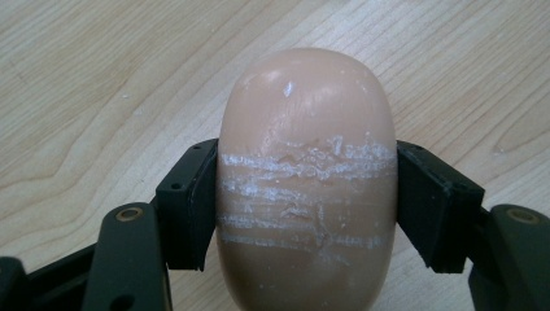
Find the distance between the point at 70,233 and the point at 143,25.
A) 17.8 centimetres B) 10.8 centimetres
-> B)
At what distance from the camera does the point at 149,175 appear?
A) 24.3 centimetres B) 7.4 centimetres C) 4.1 centimetres D) 13.4 centimetres
-> D)
Can you tell how much farther the camera is from the point at 143,25 than from the point at 359,105?
A) 21.1 centimetres B) 6.2 centimetres C) 11.4 centimetres
-> B)
Work out how far the point at 78,64 is from the point at 402,51.
A) 24.3 centimetres B) 15.8 centimetres C) 6.7 centimetres D) 10.2 centimetres
-> B)
What's the straight distance from the point at 359,105 over to the point at 149,175?
A) 15.3 centimetres B) 10.3 centimetres
-> B)
is the camera less than 8 centimetres away from the point at 402,51
A) No B) Yes
-> A)
Give me the range from the camera to the point at 70,233.
A) 8.2 centimetres B) 13.6 centimetres
-> B)
